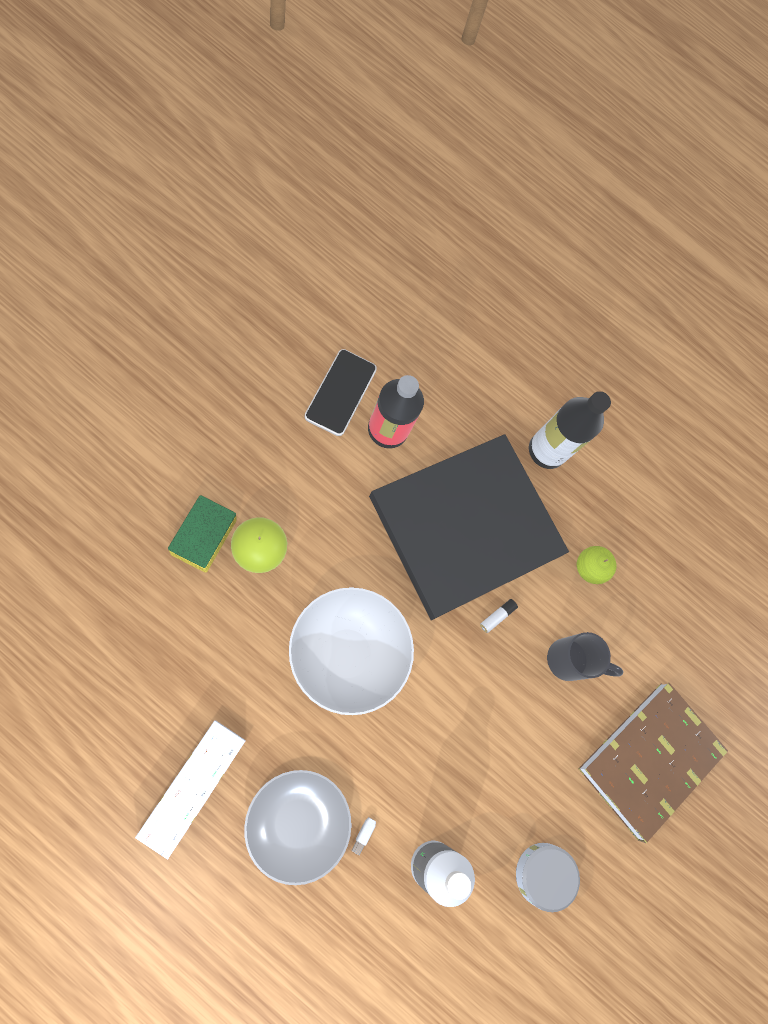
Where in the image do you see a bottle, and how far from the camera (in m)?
(396, 412), 1.076 m

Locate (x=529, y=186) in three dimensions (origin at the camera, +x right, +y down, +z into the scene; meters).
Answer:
(0.277, -0.620, 1.392)

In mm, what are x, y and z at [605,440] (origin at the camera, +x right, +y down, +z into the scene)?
(385, -124, 1269)

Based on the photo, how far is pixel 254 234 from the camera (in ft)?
4.140

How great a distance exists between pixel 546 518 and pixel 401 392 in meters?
0.325

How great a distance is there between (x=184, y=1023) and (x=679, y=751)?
782 mm

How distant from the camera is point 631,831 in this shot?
3.582 feet

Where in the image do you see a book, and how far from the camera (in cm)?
(653, 761), 110.2 cm

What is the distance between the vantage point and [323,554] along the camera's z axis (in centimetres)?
112.8

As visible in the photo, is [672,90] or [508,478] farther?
[672,90]

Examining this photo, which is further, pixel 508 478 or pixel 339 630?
pixel 508 478

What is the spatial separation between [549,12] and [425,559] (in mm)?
1220

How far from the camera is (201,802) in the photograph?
38.24 inches

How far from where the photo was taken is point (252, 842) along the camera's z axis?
0.980 meters

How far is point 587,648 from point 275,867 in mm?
556

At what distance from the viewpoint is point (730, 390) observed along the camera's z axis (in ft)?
4.404

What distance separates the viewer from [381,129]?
1.369m

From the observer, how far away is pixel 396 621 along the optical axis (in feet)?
3.532

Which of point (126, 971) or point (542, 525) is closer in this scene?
point (126, 971)
